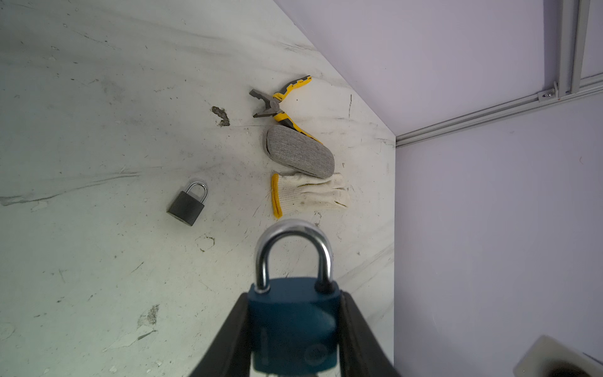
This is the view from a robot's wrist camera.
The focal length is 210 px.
the dark grey padlock at (185, 208) len (cm): 5.3
3D dist the dark grey padlock at (185, 208) to the white glove at (302, 193) (cm): 19.5
measured distance the blue padlock at (294, 305) to the grey pouch at (298, 152) (cm): 29.7
measured depth of the grey pouch (cm): 36.1
